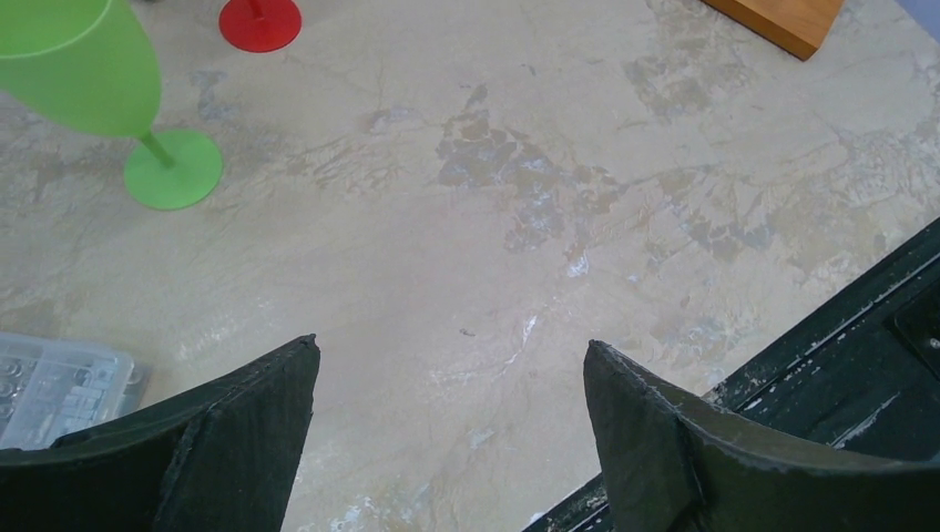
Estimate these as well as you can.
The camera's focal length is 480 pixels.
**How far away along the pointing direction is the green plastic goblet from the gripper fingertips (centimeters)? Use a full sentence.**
Along where the gripper points, the separation between its tips and the green plastic goblet is 15.8 cm.

